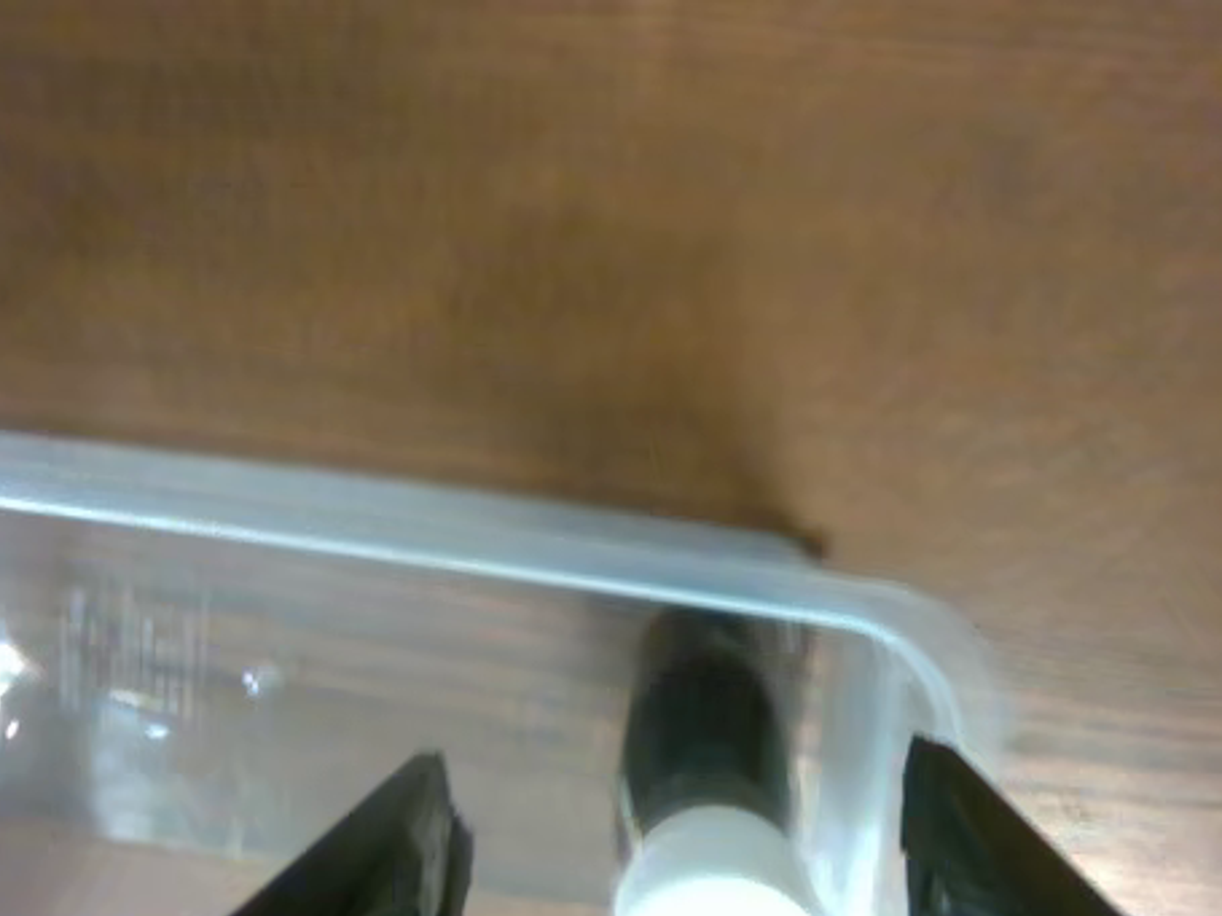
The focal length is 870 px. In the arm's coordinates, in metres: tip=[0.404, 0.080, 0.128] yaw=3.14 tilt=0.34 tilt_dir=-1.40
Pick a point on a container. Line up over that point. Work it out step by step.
Container: pixel (132, 643)
Spot straight below the gripper: (675, 565)
Gap right in the image ≈ -0.153 m
Gap up in the image ≈ -0.026 m
Image right, in the arm's axes = (cos(yaw), sin(yaw)) = (cos(3.14), sin(3.14)) = (-1.000, 0.002)
Image up, in the arm's axes = (-sin(yaw), cos(yaw)) = (-0.002, -1.000)
Move = gap right * image right + gap up * image up = -0.153 * (-1.000, 0.002) + (-0.026) * (-0.002, -1.000) = (0.153, 0.026) m
Goal = tip + move = (0.404, 0.080) + (0.153, 0.026) = (0.557, 0.106) m
Distance to move = sqrt(0.153^2 + 0.026^2) = 0.155 m
Lined up before moving (within 0.02 m)? 0.155 >= 0.02, so no
